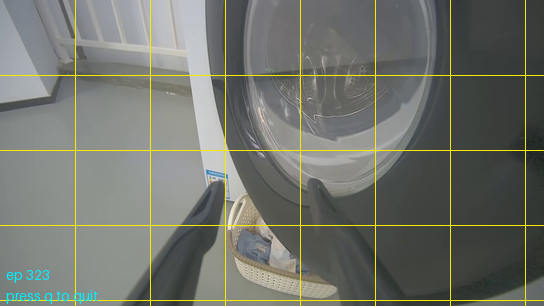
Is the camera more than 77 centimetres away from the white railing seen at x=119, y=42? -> Yes
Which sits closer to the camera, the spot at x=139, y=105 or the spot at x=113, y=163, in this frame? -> The spot at x=113, y=163
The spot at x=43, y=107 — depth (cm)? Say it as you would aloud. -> Ninety-seven centimetres
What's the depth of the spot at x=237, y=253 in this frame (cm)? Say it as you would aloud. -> Thirty-nine centimetres
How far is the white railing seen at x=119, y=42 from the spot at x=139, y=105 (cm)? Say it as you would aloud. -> Thirty-five centimetres
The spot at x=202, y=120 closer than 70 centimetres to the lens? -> Yes
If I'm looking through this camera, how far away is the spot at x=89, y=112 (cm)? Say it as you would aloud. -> Ninety-six centimetres
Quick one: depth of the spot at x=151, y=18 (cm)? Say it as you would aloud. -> Ninety-six centimetres
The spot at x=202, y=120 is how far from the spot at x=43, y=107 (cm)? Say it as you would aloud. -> One hundred seven centimetres
